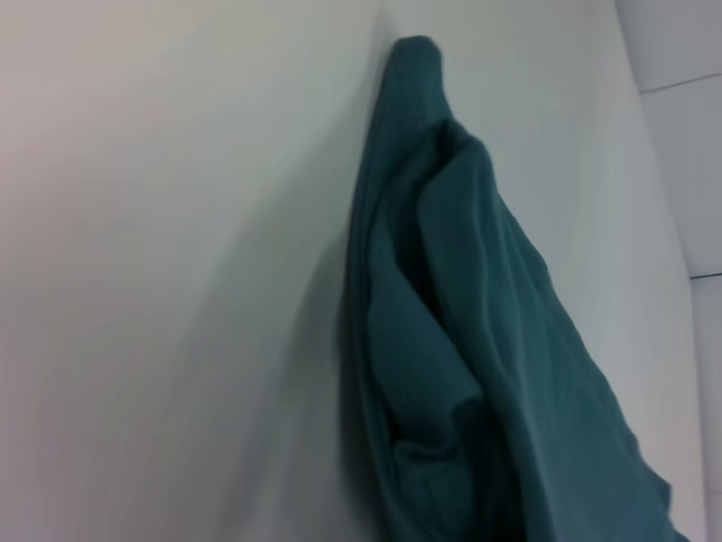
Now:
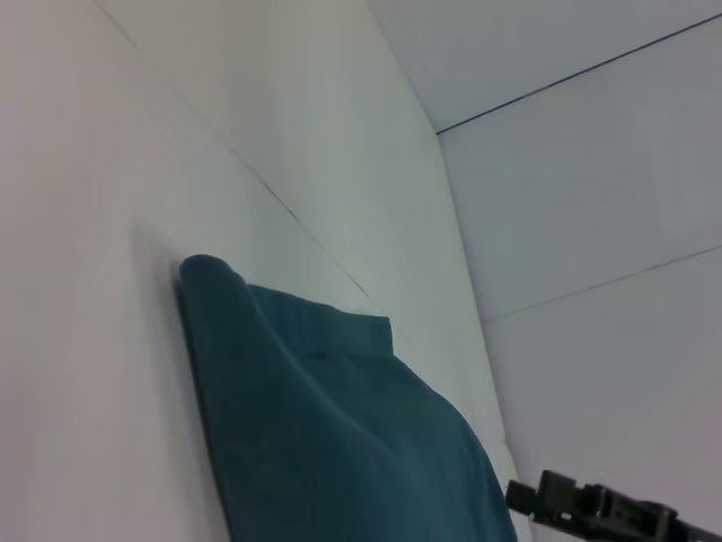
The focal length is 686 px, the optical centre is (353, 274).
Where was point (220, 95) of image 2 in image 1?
[544, 206]
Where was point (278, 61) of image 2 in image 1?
[585, 182]
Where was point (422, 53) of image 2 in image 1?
[698, 195]
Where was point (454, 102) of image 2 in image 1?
[719, 250]
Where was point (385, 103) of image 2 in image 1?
[654, 237]
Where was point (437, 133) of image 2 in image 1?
[690, 278]
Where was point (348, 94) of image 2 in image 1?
[629, 223]
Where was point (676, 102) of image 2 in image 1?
out of view
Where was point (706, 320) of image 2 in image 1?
out of view
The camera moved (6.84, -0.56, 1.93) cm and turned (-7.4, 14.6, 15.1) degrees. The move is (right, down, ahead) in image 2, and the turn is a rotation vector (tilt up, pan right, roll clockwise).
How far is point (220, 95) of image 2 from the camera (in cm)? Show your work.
In image 1: (544, 206)
Lens distortion: small
Corrected for the turn = (544, 206) rotated by (7.4, -14.6, -15.1) degrees = (333, 95)
Parallax in x = 333 − 220 = 113 px
Pixels from centre = 333 − 353 = -20 px
Depth = (focal length × move right − pixels from centre × move ahead) ÷ parallax = (686 × 6.84 − (-20) × 1.93) ÷ 113 = (4692.24 − (-38.6)) ÷ 113 = 4730.84 ÷ 113 = 41.9 cm
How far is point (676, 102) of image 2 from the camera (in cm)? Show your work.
In image 1: out of view, so can't triangulate
Estimated depth ≈ 101.6 cm
